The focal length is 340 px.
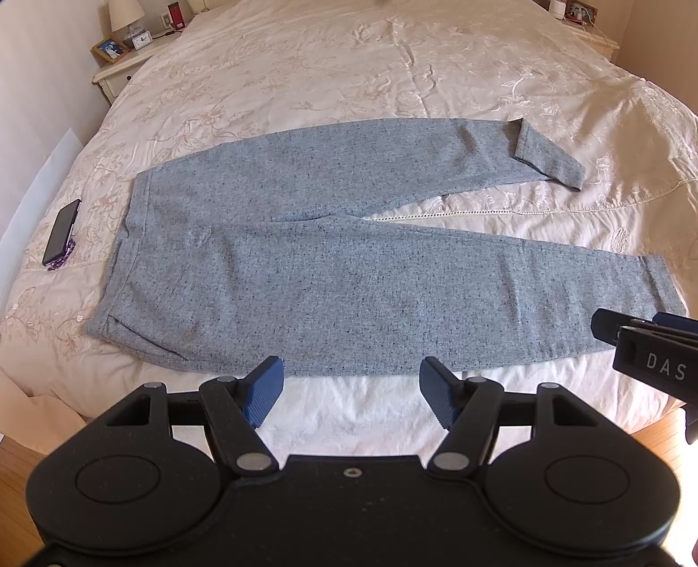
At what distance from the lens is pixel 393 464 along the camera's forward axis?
0.06 metres

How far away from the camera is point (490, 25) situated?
2.756 ft

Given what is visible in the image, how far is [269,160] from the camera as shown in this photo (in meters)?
0.52

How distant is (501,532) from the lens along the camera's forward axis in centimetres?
3.9

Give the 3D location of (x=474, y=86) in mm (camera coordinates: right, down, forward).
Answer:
(278, -440, 616)

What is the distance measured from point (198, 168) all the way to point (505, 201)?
1.655ft

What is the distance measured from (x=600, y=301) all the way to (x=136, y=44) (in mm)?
2141

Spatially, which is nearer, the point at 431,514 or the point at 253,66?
the point at 431,514

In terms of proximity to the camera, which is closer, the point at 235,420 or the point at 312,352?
the point at 235,420

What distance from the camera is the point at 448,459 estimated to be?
61mm

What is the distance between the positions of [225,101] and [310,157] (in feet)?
1.05

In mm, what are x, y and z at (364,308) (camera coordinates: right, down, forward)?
(18, 28, 386)

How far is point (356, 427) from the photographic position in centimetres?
32.8

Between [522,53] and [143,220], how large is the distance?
105.0 cm

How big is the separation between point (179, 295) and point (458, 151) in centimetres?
48.2

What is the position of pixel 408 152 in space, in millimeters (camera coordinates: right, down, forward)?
(96, -214, 513)

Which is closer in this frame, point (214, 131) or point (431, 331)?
point (431, 331)

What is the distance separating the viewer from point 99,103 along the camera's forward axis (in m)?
1.28

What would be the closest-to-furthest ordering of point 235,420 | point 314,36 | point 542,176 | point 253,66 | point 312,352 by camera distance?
point 235,420 → point 312,352 → point 542,176 → point 253,66 → point 314,36

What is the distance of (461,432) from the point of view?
0.07 m

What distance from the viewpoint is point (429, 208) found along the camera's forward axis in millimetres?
459

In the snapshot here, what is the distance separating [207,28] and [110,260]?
1.10 m

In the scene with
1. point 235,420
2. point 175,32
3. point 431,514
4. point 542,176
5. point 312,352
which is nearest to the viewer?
point 431,514
